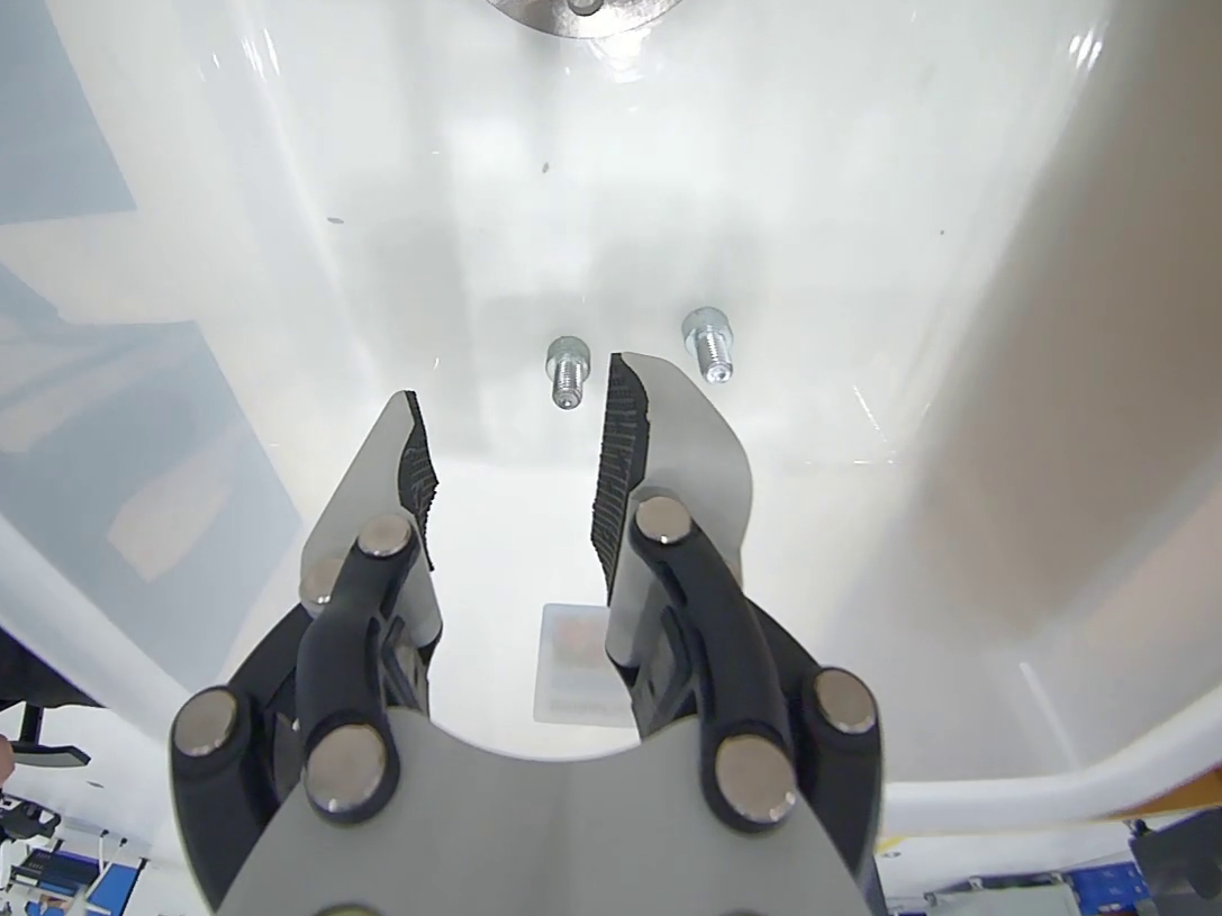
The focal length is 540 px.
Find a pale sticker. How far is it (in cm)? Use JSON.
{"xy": [577, 660], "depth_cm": 13.5}
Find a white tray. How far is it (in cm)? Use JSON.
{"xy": [987, 279], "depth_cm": 12.8}
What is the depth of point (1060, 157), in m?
0.11
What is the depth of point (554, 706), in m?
0.13
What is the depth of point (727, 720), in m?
0.06
